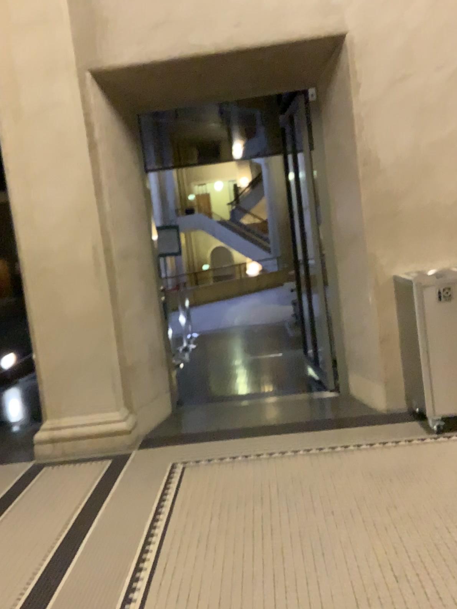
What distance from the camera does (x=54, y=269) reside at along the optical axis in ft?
14.4

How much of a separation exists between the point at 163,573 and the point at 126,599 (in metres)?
0.21

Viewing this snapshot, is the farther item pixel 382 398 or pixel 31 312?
pixel 382 398

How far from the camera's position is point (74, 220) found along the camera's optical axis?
439 cm

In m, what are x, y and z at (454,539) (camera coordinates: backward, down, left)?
(-2.75, 1.03, -0.99)

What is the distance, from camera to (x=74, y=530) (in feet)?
10.6

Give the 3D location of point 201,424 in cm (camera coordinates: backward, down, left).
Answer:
(-477, 92, 21)

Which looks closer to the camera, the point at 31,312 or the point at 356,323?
the point at 31,312

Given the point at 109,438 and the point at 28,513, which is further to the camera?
the point at 109,438

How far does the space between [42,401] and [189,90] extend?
103 inches

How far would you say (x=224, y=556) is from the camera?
2803 millimetres

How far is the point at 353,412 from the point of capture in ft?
15.4

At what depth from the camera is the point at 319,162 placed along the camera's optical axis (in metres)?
4.97

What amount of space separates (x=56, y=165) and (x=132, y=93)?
0.87 meters

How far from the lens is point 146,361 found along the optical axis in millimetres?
4942

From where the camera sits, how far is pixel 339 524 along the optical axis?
2987mm

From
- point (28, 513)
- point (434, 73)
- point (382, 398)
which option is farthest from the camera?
point (382, 398)

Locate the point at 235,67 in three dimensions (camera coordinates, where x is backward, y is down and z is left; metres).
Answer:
(-4.47, -1.74, -0.05)

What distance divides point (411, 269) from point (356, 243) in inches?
17.3

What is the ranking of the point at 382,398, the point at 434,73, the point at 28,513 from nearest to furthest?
the point at 28,513 → the point at 434,73 → the point at 382,398

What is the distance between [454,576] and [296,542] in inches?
27.6

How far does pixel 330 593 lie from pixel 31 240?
309 centimetres

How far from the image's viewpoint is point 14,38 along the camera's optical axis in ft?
13.8
